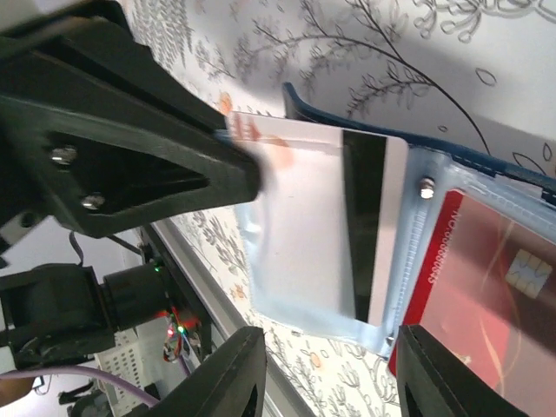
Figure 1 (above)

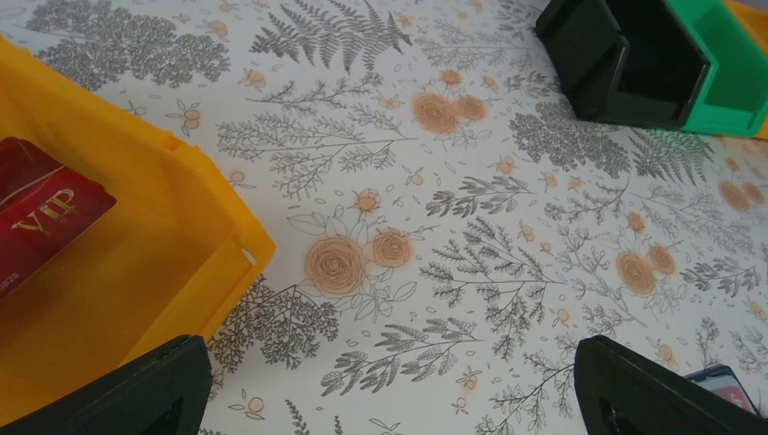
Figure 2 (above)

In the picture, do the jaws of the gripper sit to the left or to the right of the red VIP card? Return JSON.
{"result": "right"}
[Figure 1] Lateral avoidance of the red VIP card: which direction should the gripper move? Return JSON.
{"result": "left"}
